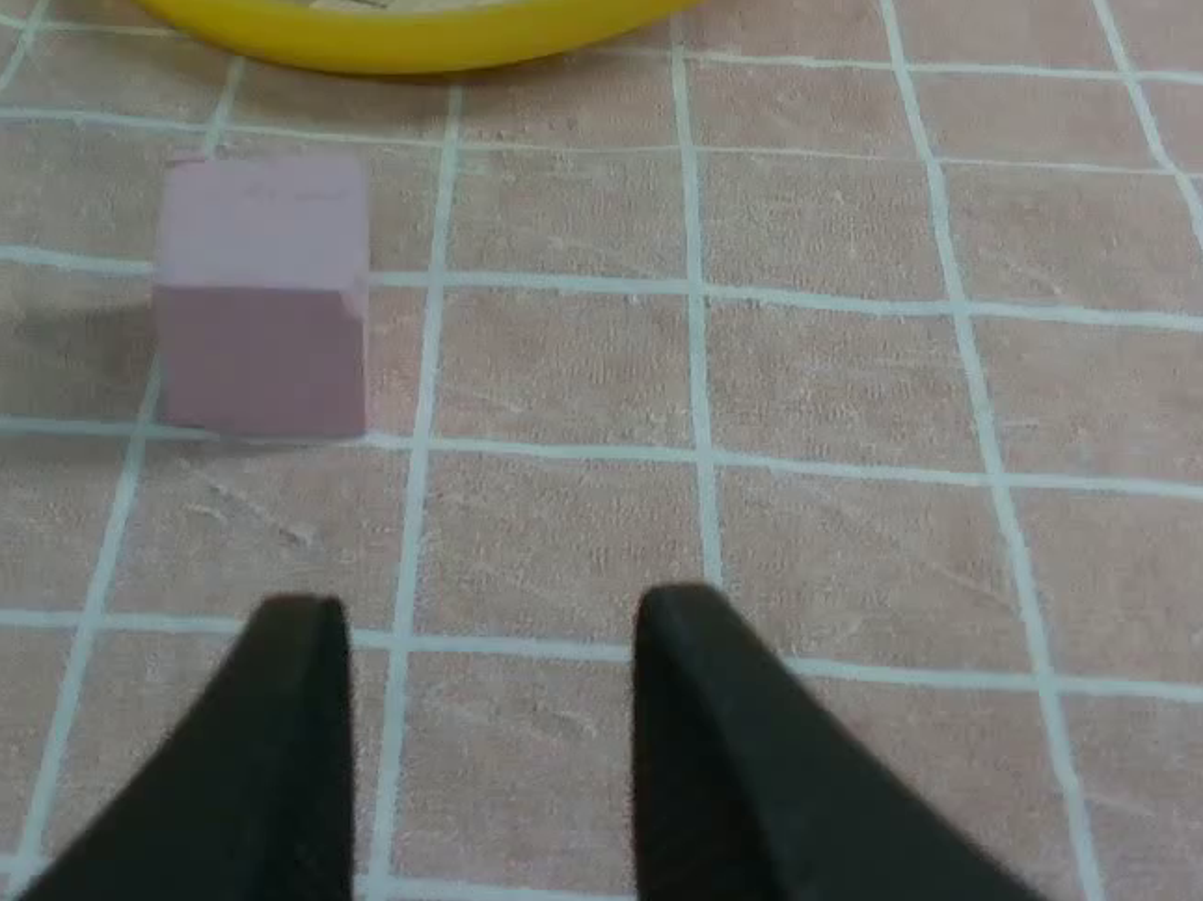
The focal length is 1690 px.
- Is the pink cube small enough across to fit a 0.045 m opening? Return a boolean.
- true
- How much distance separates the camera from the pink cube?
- The scene depth at the pink cube is 0.262 m.
